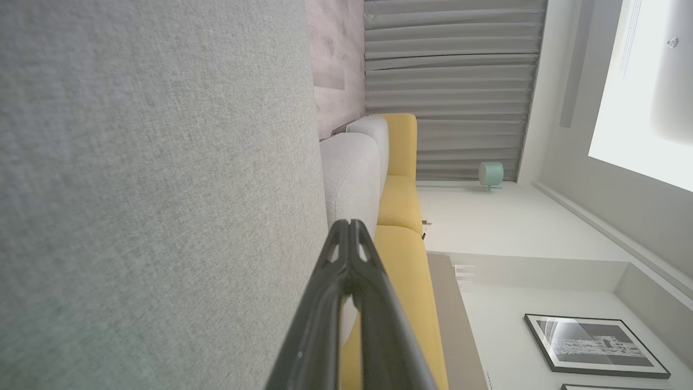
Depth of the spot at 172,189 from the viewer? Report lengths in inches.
4.9 in
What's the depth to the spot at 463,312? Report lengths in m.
1.474 m
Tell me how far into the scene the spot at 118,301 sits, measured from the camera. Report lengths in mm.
102 mm
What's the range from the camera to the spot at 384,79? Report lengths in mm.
3369 mm
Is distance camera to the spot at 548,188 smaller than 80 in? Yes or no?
no
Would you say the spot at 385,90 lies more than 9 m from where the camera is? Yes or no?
no
